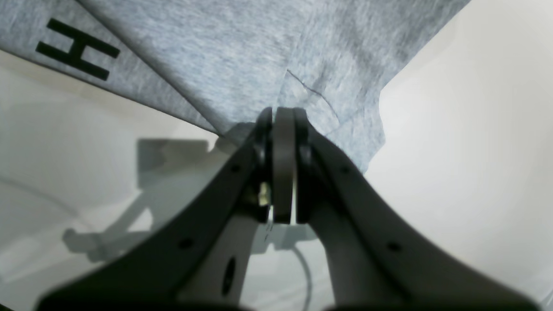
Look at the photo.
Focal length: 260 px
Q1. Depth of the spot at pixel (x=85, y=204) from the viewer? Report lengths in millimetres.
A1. About 174 millimetres from the camera.

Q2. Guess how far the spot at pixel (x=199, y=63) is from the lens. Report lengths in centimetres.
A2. That's 16.7 centimetres.

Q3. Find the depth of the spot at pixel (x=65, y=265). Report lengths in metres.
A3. Maybe 0.178 metres.

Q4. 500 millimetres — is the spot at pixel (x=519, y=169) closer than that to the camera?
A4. yes

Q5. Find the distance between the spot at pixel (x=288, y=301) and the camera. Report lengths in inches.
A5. The spot at pixel (x=288, y=301) sits about 8.8 inches away.

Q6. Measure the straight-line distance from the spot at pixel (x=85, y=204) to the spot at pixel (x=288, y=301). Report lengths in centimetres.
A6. Somewhere around 16.8 centimetres.

